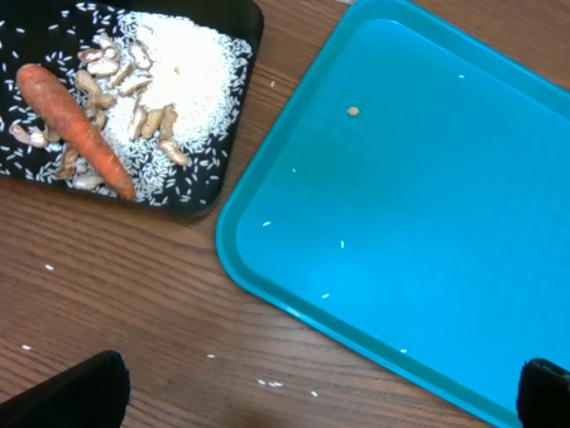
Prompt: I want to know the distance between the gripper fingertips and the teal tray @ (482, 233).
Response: 29.3 centimeters.

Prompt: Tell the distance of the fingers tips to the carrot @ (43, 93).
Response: 30.9 centimeters.

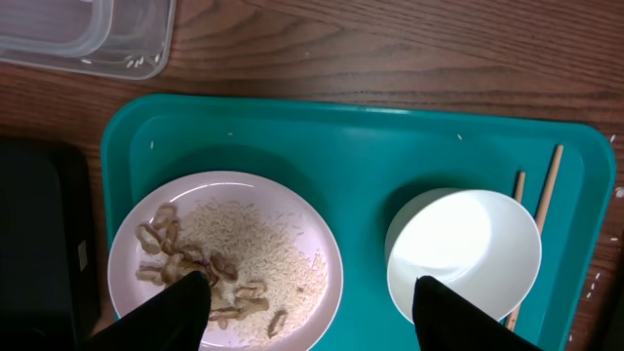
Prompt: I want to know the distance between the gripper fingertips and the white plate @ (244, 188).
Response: 16.9 centimeters.

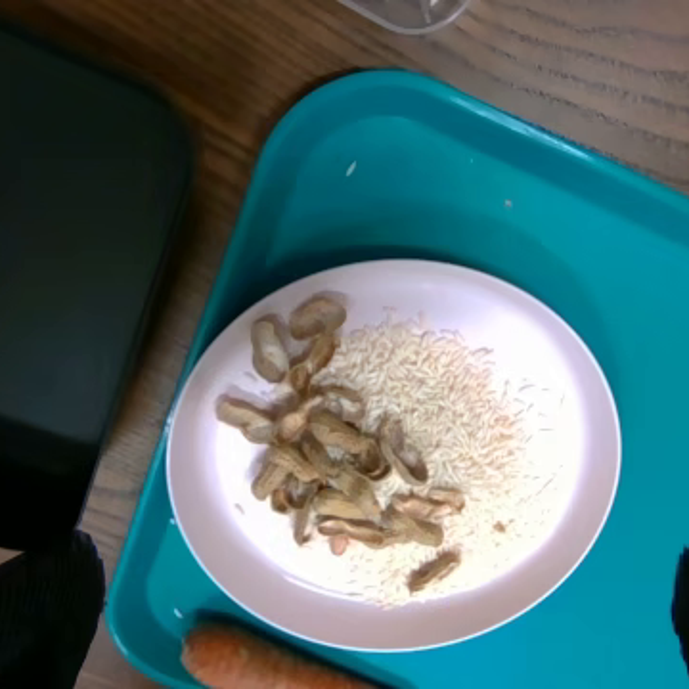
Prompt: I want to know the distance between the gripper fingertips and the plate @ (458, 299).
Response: 16.2 centimeters.

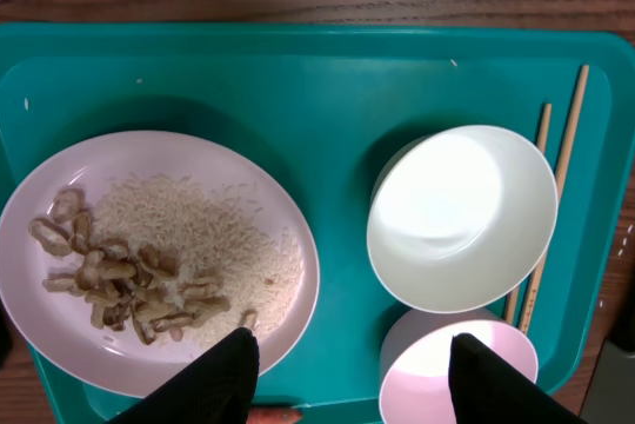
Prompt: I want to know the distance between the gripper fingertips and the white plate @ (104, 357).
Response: 24.4 centimeters.

